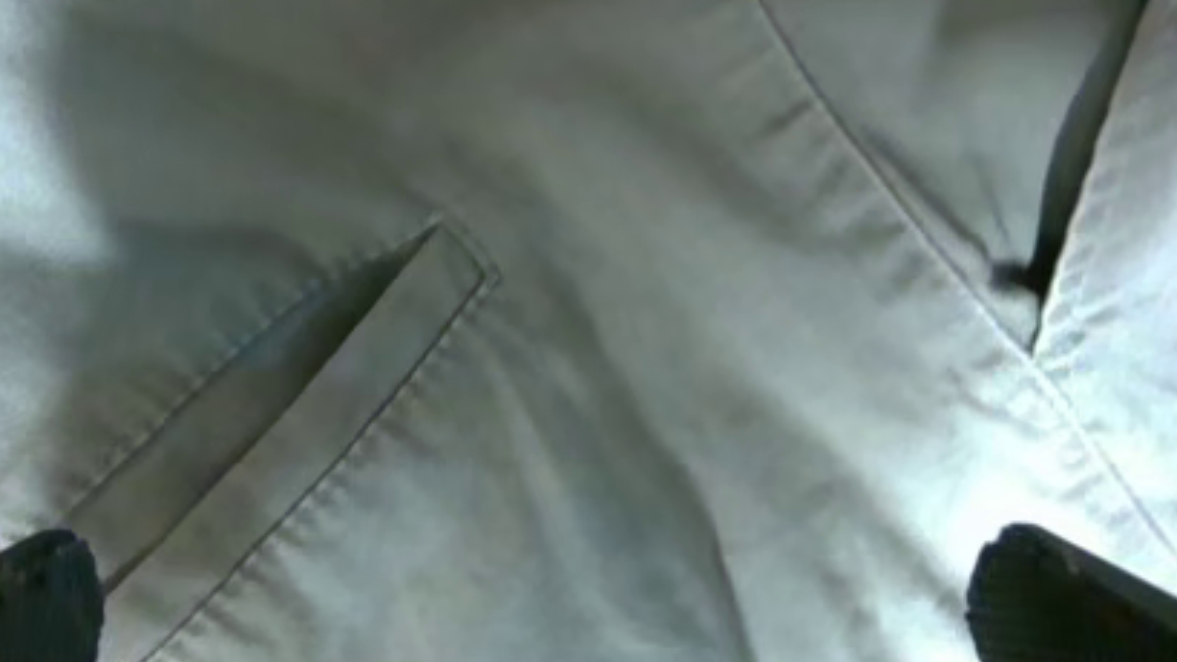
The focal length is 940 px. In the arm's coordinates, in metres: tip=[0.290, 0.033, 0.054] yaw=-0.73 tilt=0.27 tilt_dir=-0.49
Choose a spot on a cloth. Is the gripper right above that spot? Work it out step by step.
Cloth: pixel (496, 177)
Spot straight below the gripper: (428, 295)
Error right in the image ≈ 0.012 m
Error up in the image ≈ 0.020 m
Image right, in the arm's axes = (cos(yaw), sin(yaw)) = (cos(-0.73), sin(-0.73)) = (0.745, -0.667)
Image up, in the arm's axes = (-sin(yaw), cos(yaw)) = (0.667, 0.745)
Move = error right × image right + error up × image up = 0.012 × (0.745, -0.667) + 0.020 × (0.667, 0.745) = (0.022, 0.007) m
Target = tip + move = (0.290, 0.033) + (0.022, 0.007) = (0.312, 0.040) m
Length of the move = √(0.022² + 0.007²) = 0.023 m
Lined up (within 0.02 m)? 0.023 ≥ 0.02, so no
